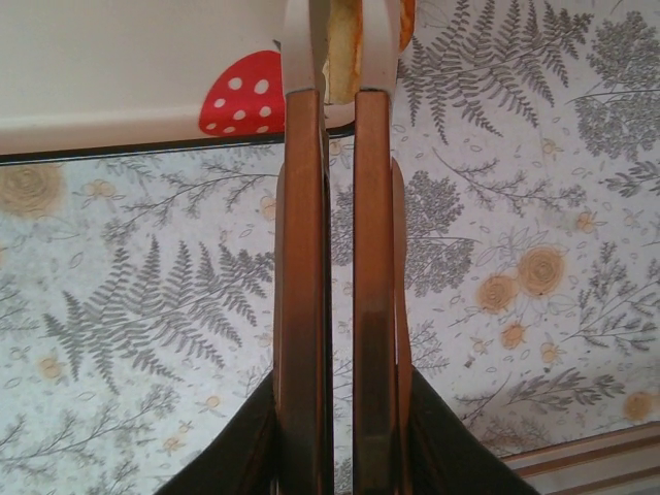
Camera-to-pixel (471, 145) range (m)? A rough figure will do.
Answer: Approximately 0.29 m.
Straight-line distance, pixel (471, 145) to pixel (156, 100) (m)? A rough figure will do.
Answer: Roughly 0.21 m in a straight line.
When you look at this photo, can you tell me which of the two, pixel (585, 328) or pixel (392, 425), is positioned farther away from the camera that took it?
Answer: The farther one is pixel (585, 328).
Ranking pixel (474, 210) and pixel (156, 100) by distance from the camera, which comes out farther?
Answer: It would be pixel (474, 210).
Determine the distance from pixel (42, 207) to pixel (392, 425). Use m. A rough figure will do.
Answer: Just about 0.26 m.
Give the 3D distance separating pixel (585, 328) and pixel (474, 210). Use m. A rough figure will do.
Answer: It comes to 0.14 m.
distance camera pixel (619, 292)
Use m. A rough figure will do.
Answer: Roughly 0.33 m.
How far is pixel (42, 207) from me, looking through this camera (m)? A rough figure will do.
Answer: It's roughly 0.25 m from the lens.
